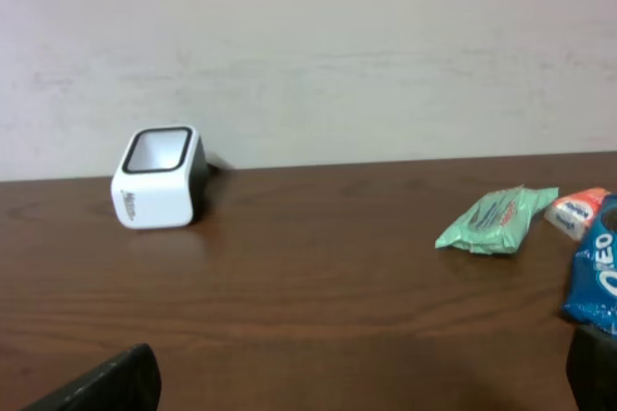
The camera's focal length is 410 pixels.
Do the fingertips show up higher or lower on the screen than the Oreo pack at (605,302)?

Lower

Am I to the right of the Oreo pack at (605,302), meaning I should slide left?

No

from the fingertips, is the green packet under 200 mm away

No

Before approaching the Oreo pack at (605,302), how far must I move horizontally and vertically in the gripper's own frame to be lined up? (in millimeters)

193 to the right; 113 down

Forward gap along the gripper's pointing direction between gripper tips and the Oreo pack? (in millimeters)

188

